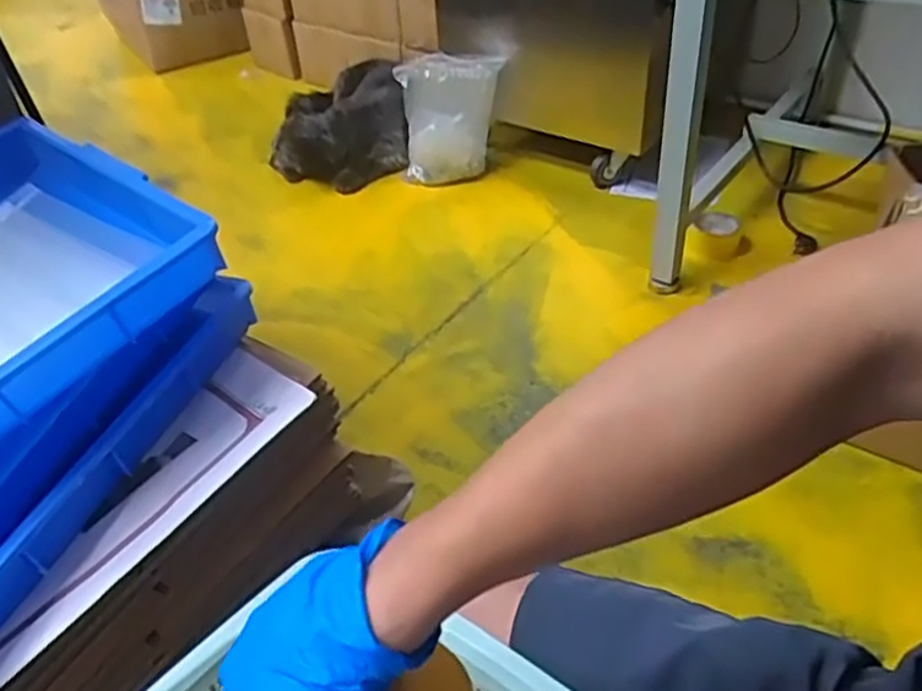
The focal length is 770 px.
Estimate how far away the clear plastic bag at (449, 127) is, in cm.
158.5
